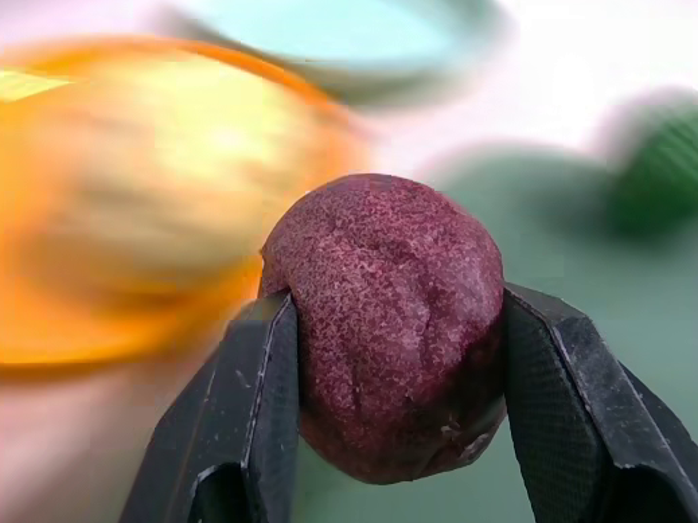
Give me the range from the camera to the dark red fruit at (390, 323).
8.9cm.
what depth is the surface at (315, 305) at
9.3cm.
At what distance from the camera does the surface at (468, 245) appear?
9.8cm.
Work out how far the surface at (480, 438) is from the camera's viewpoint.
9.6cm.
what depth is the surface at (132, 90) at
14.5cm.
